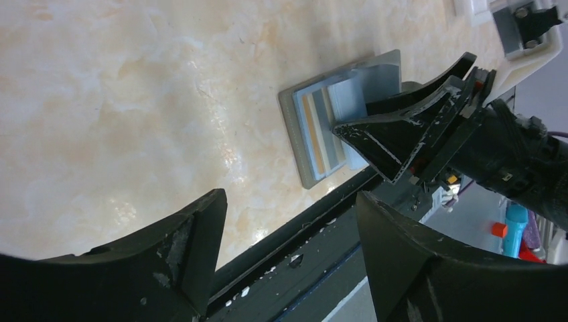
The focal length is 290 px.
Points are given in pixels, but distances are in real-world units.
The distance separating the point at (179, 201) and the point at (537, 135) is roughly 27.8 centimetres.
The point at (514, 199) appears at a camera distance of 23.3 centimetres.
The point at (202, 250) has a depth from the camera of 11.1 centimetres.
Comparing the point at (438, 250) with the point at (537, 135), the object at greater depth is the point at (537, 135).
